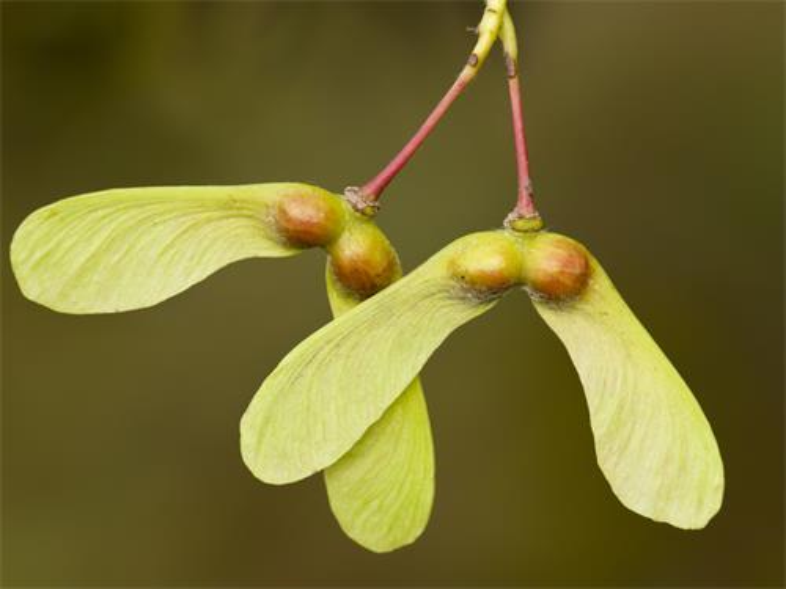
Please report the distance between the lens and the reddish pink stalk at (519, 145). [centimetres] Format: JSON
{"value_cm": 16.4}

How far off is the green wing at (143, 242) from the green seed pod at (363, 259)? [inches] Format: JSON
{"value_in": 0.9}

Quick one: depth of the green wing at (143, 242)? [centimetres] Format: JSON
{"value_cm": 17.2}

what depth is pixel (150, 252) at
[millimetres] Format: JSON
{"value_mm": 172}

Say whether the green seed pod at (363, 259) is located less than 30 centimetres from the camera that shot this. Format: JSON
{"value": true}

